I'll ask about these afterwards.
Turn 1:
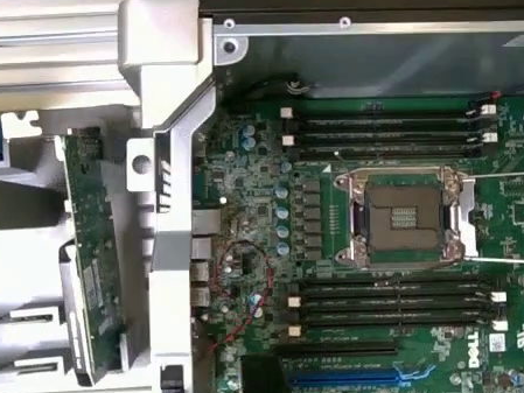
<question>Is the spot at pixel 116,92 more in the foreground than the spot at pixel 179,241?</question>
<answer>No.</answer>
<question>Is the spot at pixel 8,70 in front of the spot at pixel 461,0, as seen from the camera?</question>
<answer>No.</answer>
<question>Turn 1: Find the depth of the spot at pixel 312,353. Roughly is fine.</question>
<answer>Around 34 centimetres.</answer>
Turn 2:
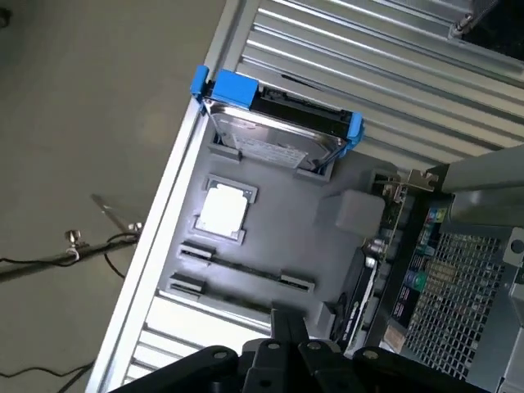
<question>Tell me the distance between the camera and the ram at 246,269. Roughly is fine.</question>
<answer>Around 34 centimetres.</answer>
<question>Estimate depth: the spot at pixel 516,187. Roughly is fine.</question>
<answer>Around 23 centimetres.</answer>
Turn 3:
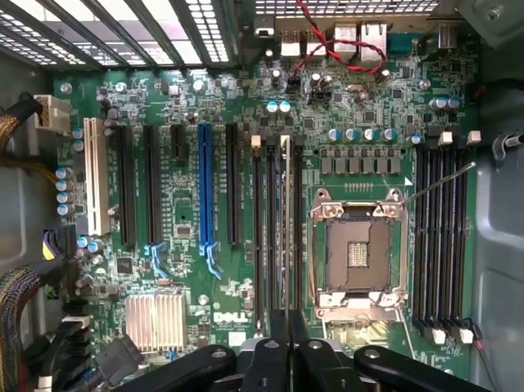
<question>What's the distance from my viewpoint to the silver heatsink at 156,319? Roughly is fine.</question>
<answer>Around 25 centimetres.</answer>
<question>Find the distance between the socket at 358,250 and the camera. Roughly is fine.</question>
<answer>Around 25 centimetres.</answer>
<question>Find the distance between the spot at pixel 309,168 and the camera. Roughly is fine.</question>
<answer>Around 25 centimetres.</answer>
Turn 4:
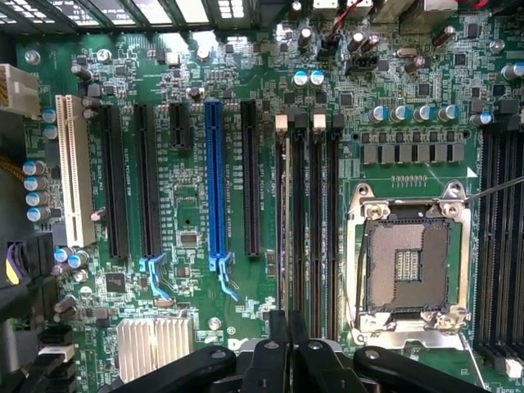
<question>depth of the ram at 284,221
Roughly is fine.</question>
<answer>Around 20 centimetres.</answer>
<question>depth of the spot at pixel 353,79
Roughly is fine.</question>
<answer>Around 19 centimetres.</answer>
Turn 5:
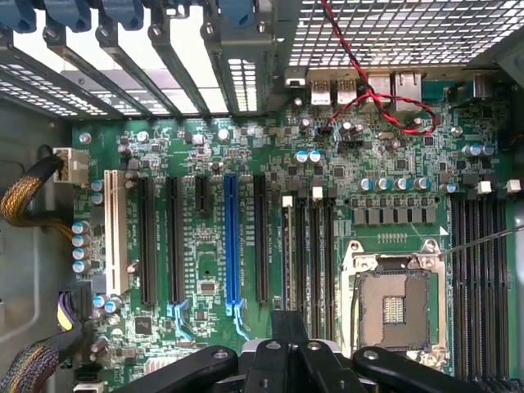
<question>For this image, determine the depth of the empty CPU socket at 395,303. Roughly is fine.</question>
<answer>Around 24 centimetres.</answer>
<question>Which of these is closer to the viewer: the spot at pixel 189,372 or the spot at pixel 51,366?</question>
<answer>The spot at pixel 189,372.</answer>
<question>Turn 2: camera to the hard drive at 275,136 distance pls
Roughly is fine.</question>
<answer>Around 23 centimetres.</answer>
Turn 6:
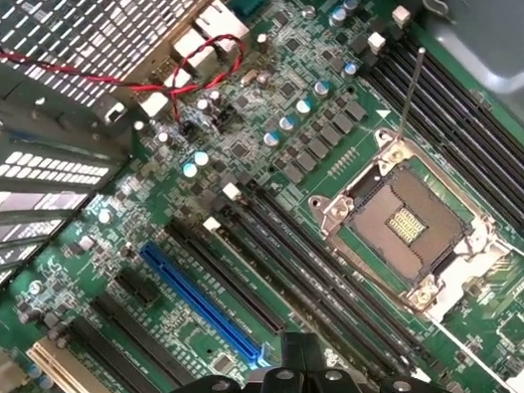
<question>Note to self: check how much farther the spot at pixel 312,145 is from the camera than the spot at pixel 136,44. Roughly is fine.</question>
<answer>Around 4 centimetres.</answer>
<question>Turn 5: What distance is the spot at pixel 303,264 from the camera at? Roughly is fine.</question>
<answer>Around 23 centimetres.</answer>
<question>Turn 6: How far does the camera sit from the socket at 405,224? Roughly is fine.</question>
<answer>Around 23 centimetres.</answer>
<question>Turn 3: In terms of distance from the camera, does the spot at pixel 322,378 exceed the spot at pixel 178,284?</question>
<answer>No.</answer>
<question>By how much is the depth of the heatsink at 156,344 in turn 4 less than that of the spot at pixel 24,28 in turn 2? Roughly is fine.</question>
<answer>108 centimetres.</answer>
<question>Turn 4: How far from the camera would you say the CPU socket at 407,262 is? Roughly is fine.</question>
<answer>Around 20 centimetres.</answer>
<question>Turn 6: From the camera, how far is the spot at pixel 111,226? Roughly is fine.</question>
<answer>Around 23 centimetres.</answer>
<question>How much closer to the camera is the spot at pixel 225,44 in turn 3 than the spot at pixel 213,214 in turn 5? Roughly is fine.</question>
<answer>4 centimetres.</answer>
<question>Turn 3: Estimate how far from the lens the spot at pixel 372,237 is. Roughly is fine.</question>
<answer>Around 25 centimetres.</answer>
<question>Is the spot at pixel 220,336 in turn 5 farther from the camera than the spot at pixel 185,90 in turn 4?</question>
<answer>Yes.</answer>
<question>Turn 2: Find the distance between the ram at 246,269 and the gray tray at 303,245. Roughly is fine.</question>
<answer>Around 7 centimetres.</answer>
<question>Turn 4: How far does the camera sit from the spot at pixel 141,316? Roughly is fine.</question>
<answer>Around 21 centimetres.</answer>
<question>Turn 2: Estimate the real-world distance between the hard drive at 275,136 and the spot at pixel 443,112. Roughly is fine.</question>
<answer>Around 25 centimetres.</answer>
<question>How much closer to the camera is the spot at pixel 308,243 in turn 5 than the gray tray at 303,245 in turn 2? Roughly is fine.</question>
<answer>11 centimetres.</answer>
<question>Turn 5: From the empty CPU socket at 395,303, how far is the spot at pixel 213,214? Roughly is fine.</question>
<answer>Around 15 centimetres.</answer>
